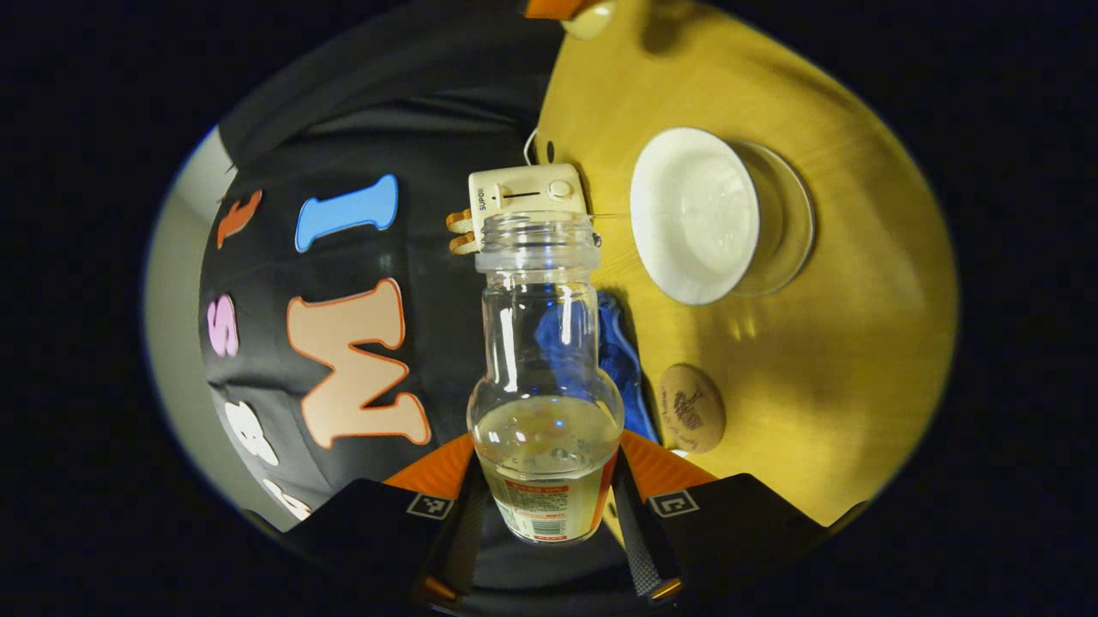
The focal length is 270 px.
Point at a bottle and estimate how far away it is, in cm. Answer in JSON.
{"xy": [546, 412], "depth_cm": 8.2}
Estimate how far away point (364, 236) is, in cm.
44.8
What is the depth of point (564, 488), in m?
0.078
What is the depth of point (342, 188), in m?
0.435
